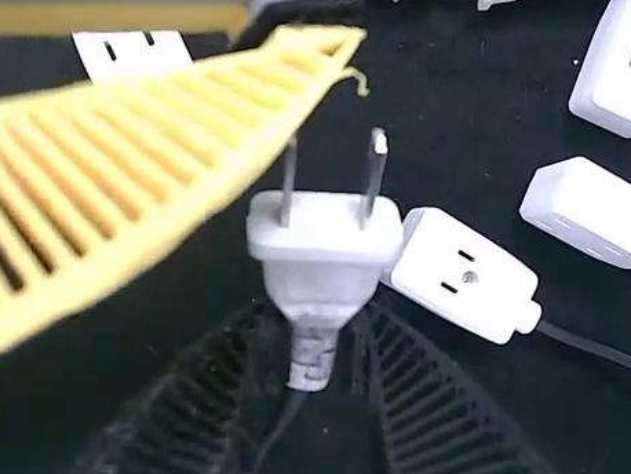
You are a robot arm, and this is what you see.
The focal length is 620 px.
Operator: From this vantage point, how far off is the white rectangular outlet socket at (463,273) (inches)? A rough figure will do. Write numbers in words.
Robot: eight inches
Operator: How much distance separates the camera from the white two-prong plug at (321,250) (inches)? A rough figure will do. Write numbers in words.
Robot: four inches
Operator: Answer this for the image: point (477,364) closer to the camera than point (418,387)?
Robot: no
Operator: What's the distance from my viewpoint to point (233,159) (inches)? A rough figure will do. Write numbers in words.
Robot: three inches
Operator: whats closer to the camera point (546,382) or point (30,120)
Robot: point (30,120)
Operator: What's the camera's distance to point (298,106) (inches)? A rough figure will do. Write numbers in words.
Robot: three inches
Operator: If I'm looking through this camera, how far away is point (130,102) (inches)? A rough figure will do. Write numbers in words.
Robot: three inches
